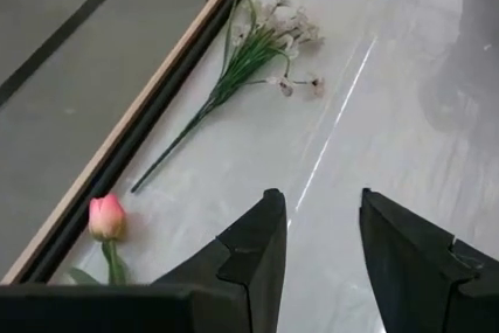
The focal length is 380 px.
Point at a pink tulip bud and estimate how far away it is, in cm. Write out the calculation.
Position in the image: (106, 223)
Edges: (107, 194), (107, 240)
Size in pixels = 240 − 194 = 46 px
Actual size ≈ 4.4 cm
Distance from the camera = focal length × actual size / size in pixels = 380 × 4.4 / 46 = 36.3 cm
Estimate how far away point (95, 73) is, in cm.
154.8
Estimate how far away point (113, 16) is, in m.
1.696
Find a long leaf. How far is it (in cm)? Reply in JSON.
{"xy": [78, 272], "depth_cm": 36.4}
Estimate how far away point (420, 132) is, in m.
0.448
